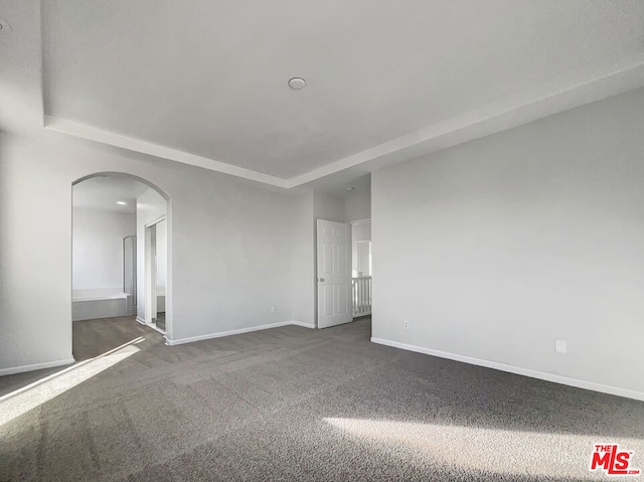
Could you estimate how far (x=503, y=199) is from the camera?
3410mm

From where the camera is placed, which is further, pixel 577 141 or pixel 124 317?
pixel 124 317

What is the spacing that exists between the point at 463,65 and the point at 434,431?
2873 mm

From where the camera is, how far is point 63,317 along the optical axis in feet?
11.8

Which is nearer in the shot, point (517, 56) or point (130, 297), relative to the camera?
point (517, 56)

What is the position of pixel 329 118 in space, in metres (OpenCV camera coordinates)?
(0.08, -1.38, 3.38)

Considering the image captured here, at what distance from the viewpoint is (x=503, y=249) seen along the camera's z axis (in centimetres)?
339

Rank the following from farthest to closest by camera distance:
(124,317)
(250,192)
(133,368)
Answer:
(124,317)
(250,192)
(133,368)

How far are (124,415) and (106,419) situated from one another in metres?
0.12

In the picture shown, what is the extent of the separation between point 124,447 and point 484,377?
3.19m

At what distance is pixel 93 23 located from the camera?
203 centimetres

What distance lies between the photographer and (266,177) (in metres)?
5.37

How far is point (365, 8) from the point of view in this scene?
1.97 m

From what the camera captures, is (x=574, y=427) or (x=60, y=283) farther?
(x=60, y=283)

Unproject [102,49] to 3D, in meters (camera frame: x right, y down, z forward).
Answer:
(-1.65, -1.44, 2.27)

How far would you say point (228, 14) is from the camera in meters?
2.00

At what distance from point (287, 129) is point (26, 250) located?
3298 millimetres

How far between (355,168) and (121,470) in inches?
161

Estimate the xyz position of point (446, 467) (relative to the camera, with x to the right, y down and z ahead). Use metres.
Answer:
(0.73, 1.33, 1.77)

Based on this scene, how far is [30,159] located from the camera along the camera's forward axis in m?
3.49

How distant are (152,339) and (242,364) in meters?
2.22

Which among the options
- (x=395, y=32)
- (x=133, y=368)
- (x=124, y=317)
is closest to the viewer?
(x=395, y=32)

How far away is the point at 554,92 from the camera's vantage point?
2.72 metres
